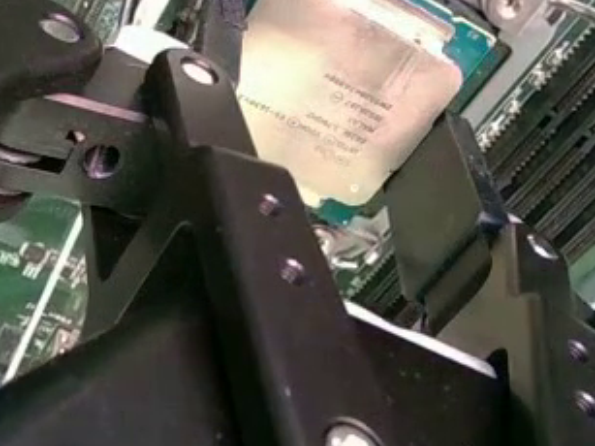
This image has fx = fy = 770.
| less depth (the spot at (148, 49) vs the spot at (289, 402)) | the spot at (289, 402) |
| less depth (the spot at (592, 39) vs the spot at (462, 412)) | the spot at (462, 412) |
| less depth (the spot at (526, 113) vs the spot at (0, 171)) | the spot at (0, 171) |
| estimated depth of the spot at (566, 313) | 4.4 inches |
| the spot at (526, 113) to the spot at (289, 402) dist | 4.7 inches |
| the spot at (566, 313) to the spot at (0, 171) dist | 3.2 inches |
